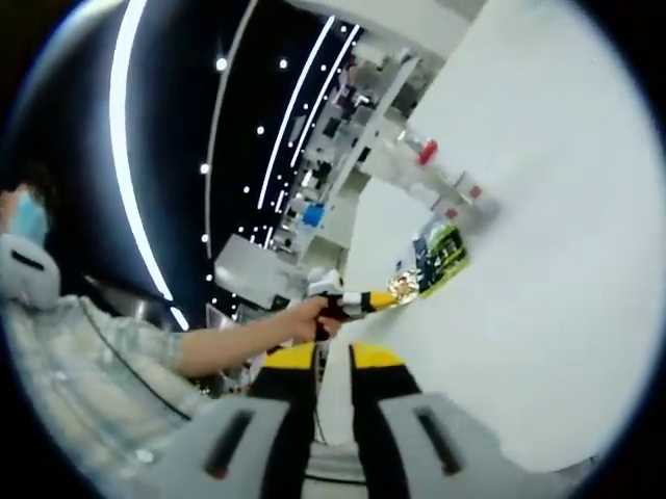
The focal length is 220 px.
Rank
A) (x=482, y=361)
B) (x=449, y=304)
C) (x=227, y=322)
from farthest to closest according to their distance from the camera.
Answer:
(x=227, y=322) > (x=449, y=304) > (x=482, y=361)

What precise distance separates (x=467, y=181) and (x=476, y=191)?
19 millimetres

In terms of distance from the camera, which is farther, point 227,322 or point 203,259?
point 203,259

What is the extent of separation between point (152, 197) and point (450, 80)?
3.191 meters

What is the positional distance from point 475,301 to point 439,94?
75.0 cm

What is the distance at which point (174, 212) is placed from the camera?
2687 millimetres

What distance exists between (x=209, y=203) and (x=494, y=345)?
3975 millimetres

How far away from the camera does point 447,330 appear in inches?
9.81

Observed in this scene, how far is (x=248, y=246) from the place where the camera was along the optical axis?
4.822 meters

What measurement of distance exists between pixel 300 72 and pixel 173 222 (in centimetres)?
401.7

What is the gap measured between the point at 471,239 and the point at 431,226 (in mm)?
125

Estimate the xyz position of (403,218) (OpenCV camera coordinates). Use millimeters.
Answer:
(180, -75, 540)

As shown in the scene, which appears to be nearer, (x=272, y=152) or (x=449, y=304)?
(x=449, y=304)

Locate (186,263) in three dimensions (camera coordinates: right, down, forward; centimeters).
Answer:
(-288.5, 30.9, 358.0)

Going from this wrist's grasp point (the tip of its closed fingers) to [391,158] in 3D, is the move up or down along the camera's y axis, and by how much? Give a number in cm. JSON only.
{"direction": "up", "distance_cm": 17.7}

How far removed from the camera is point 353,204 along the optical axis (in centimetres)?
278.4

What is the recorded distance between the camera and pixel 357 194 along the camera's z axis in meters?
2.919

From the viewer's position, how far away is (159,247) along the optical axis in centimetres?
262.3

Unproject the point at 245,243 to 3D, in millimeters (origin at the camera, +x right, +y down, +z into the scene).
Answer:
(-2077, -96, 4829)

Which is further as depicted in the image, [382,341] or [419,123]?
[419,123]

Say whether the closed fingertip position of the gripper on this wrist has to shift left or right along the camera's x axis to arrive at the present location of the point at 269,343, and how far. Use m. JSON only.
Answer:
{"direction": "left", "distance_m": 0.135}

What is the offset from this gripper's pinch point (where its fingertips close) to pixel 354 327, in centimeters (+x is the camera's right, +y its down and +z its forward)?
(4.4, 15.7, 42.0)

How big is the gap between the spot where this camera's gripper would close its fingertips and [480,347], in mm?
173

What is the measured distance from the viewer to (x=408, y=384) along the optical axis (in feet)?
0.230

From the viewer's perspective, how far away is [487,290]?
21.2 centimetres

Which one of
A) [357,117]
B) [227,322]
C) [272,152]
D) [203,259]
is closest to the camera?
[227,322]

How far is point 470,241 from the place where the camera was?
27.3 centimetres
